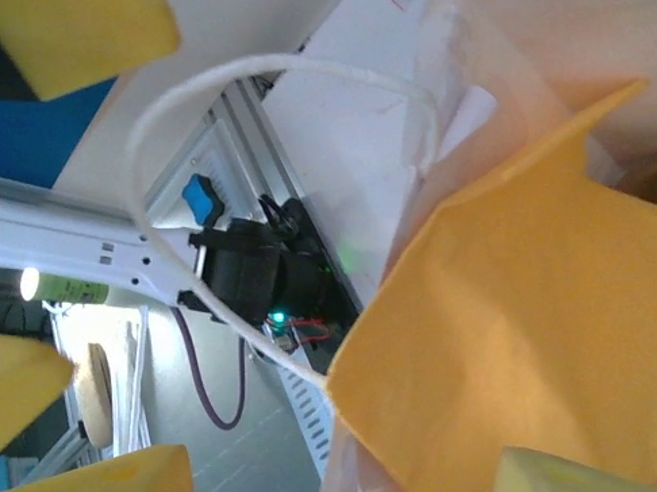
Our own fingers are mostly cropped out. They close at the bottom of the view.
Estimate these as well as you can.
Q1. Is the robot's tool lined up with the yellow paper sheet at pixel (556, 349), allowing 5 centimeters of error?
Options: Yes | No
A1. No

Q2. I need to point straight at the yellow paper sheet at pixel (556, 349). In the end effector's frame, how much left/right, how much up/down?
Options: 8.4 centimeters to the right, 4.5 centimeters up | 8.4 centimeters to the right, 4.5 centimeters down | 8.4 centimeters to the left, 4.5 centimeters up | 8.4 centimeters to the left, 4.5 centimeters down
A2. 8.4 centimeters to the right, 4.5 centimeters down

